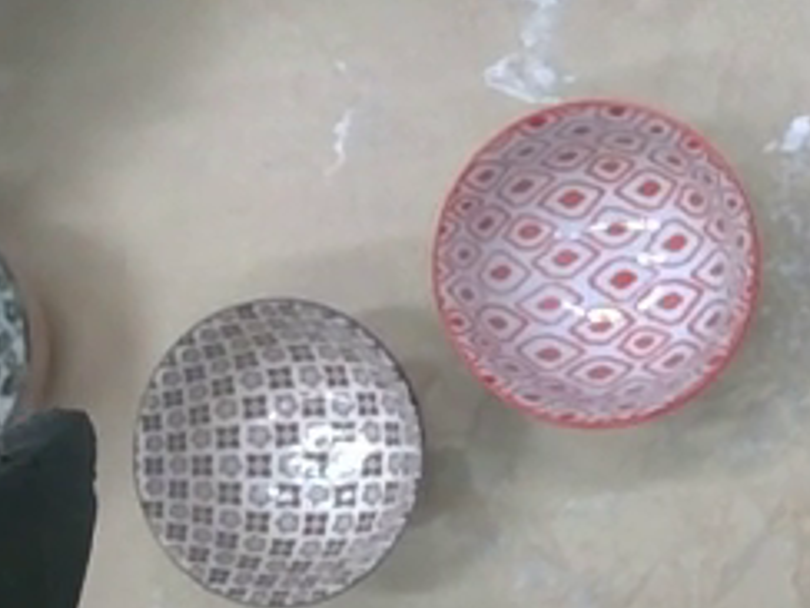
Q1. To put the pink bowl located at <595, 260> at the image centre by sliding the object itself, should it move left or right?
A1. Left

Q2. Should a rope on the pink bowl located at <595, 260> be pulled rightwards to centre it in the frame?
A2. No

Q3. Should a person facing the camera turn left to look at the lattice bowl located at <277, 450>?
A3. No

